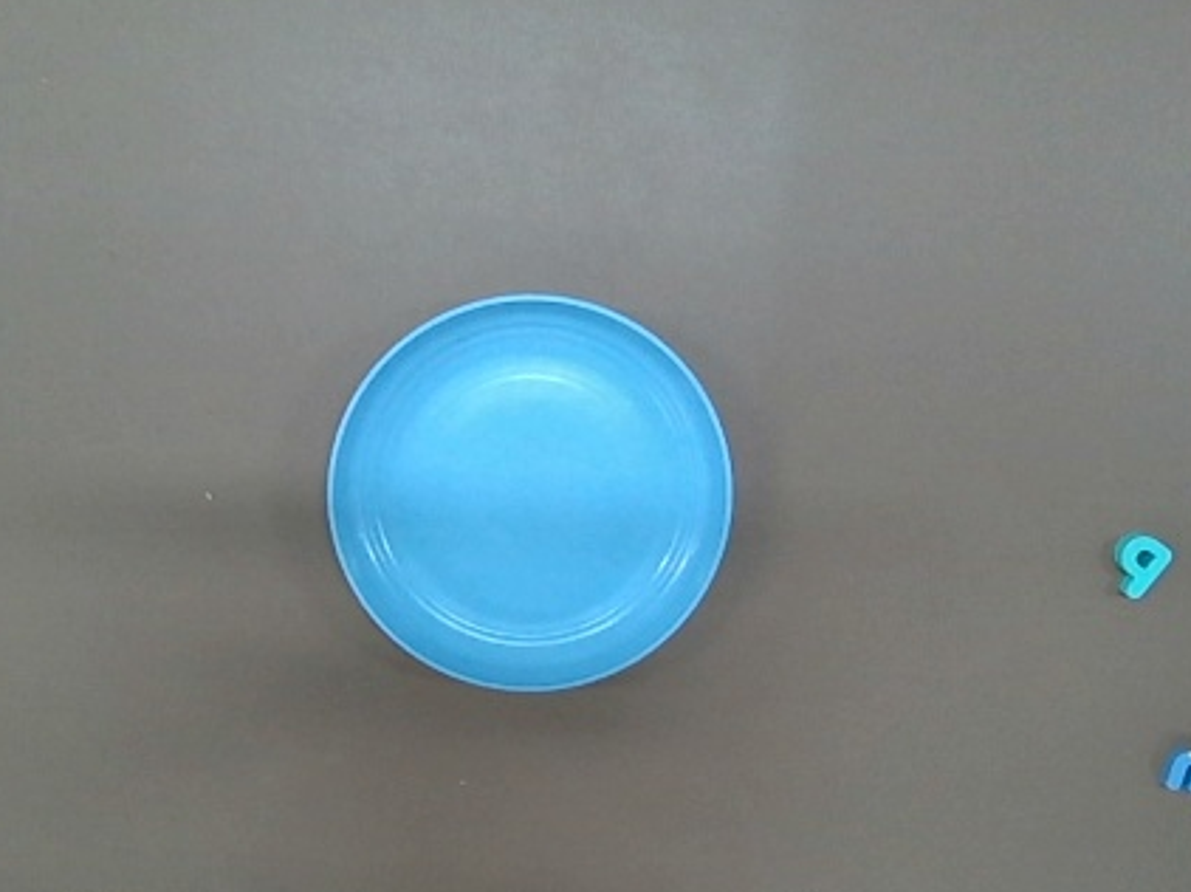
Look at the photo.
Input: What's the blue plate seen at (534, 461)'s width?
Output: 198 mm
